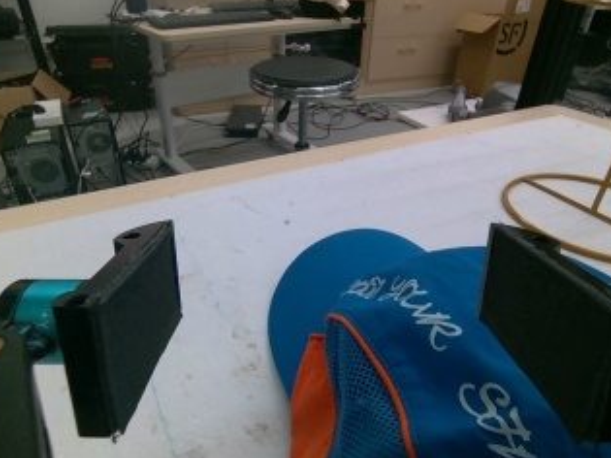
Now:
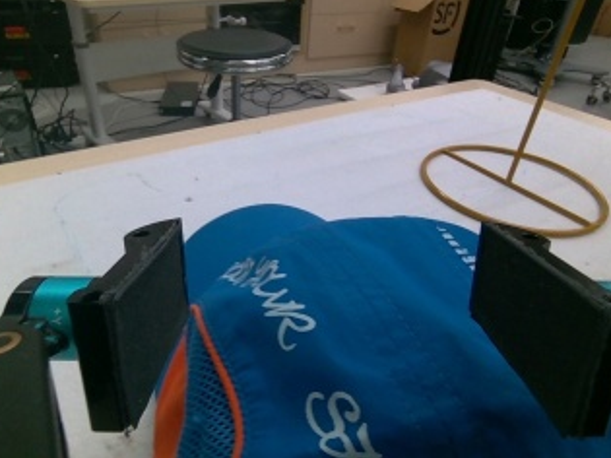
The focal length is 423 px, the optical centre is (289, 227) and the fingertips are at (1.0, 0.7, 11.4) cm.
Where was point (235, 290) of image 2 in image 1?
[376, 303]
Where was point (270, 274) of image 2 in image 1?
[412, 291]
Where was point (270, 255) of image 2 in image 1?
[405, 275]
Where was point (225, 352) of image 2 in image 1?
[380, 351]
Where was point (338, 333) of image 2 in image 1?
[482, 338]
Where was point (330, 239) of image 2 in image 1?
[460, 264]
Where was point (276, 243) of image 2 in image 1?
[403, 265]
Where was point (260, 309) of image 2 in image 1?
[411, 318]
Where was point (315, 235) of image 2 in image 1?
[445, 260]
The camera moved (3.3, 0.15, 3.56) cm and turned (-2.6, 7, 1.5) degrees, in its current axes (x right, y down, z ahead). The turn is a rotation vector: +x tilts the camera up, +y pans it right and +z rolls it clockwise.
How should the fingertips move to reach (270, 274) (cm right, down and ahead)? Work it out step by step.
In image 1: (412, 291)
Lens distortion: small
Corrected for the turn = (412, 291) rotated by (2.6, -7, -1.5) degrees = (358, 268)
Disparity in x = 358 - 270 = 88 px
Pixels from centre = 358 - 289 = 69 px
Depth = (focal length × move right - pixels from centre × move ahead) / disparity = (423 × 3.3 - 69 × 3.56) / 88 = (1395.9 - 245.64) / 88 = 1150.26 / 88 = 13.1 cm
Right of the camera = (x - centre x) × depth / focal length = (270 - 289) × 13.1 / 423 = -0.6 cm
Down from the camera = (y - centre y) × depth / focal length = (274 - 227) × 13.1 / 423 = 1.5 cm
From the fingertips = (right, down, depth) - fingertips = (-0.6, 1.5, 13.1) - (1.0, 0.7, 11.4) = (-1.6, 0.8, 1.7) cm
Between the fingers? maybe
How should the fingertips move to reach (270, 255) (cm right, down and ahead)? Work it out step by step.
In image 1: (405, 275)
Lens distortion: small
Corrected for the turn = (405, 275) rotated by (2.6, -7, -1.5) degrees = (352, 252)
Disparity in x = 352 - 270 = 82 px
Pixels from centre = 352 - 289 = 63 px
Depth = (focal length × move right - pixels from centre × move ahead) / disparity = (423 × 3.3 - 63 × 3.56) / 82 = (1395.9 - 224.28) / 82 = 1171.62 / 82 = 14.3 cm
Right of the camera = (x - centre x) × depth / focal length = (270 - 289) × 14.3 / 423 = -0.6 cm
Down from the camera = (y - centre y) × depth / focal length = (255 - 227) × 14.3 / 423 = 0.9 cm
From the fingertips = (right, down, depth) - fingertips = (-0.6, 0.9, 14.3) - (1.0, 0.7, 11.4) = (-1.6, 0.2, 2.9) cm
Between the fingers? no
